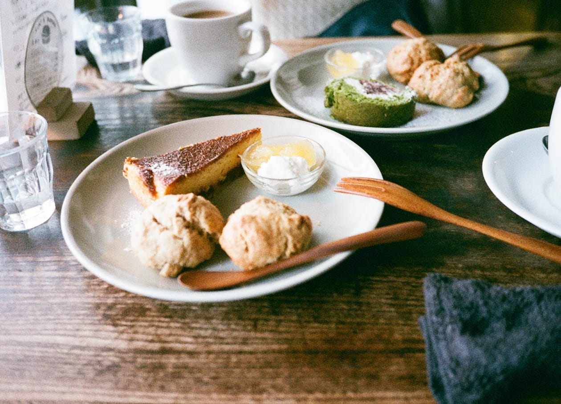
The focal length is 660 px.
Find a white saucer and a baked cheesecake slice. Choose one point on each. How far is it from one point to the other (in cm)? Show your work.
White saucer: pixel (176, 75), depth ≈ 67.7 cm
Baked cheesecake slice: pixel (187, 167), depth ≈ 48.3 cm
Offset across the image ≈ 11.2 cm
Depth offset = 67.7 - 48.3 = 19.4 cm
Total distance = √(offset across the image² + depth offset²) = √(11.2² + 19.4²) = 22.4 cm
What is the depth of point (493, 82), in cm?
62.1
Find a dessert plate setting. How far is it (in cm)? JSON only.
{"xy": [121, 209], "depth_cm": 47.5}
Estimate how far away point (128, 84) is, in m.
0.666
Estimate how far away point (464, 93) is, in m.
0.579
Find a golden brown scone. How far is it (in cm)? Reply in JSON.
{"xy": [264, 233], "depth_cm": 40.2}
